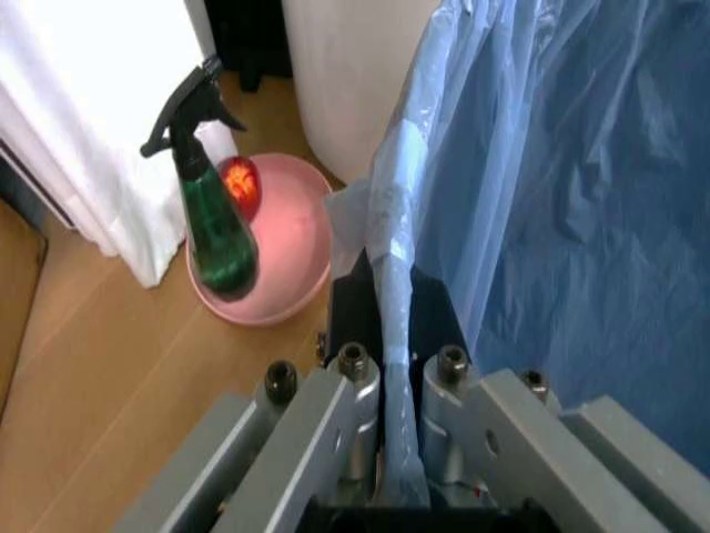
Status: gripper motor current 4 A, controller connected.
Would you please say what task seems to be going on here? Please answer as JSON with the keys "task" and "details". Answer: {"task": "handling a plastic bag or sheet", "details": "The gripper appears to be holding the edge of a translucent blue plastic bag or sheet between its jaws."}
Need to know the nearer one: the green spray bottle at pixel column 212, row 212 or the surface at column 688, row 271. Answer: the surface at column 688, row 271
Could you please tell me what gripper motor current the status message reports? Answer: 4 A
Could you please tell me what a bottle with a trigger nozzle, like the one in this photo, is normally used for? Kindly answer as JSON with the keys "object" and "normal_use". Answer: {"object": "spray bottle", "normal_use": "spraying a liquid, such as water or cleaner, as a mist or stream"}
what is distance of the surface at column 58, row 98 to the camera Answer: 32.3 cm
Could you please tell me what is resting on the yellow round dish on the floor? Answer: The round dish is actually pink, and a bottle and a red roundish object appear to be resting on it.
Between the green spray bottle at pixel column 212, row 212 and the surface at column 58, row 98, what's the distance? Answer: 15.0 cm
